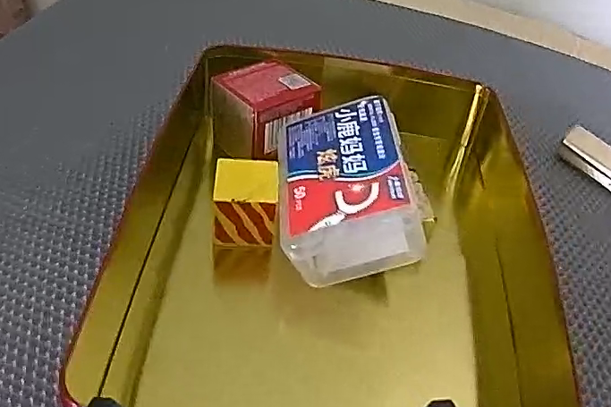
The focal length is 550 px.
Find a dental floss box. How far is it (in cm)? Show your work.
Pixel: (347, 187)
Edge pixels: (277, 216), (410, 174)
Apparent size = √((410 − 277)² + (216 − 174)²) = 139 px
Actual size ≈ 6.5 cm
Depth = focal length × actual size ÷ apparent size = 550 × 6.5 ÷ 139 = 25.7 cm
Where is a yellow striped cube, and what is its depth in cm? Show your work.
Pixel: (246, 205)
Edge pixels: (243, 248), (245, 159)
Apparent size = √((245 − 243)² + (248 − 159)²) = 89 px
Actual size ≈ 4.6 cm
Depth = focal length × actual size ÷ apparent size = 550 × 4.6 ÷ 89 = 28.4 cm
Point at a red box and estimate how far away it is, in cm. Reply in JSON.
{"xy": [266, 97], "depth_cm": 29.2}
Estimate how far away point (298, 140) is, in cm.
28.5
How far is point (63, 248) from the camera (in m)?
0.286
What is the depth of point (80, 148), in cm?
34.2
